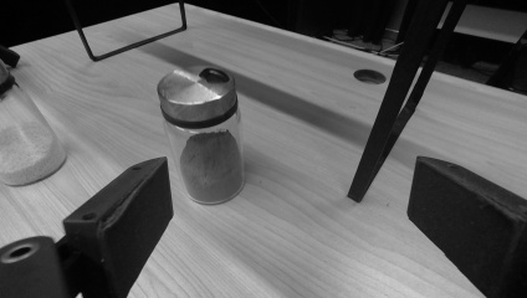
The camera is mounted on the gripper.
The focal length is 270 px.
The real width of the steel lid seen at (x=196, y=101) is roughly 4.9 centimeters.
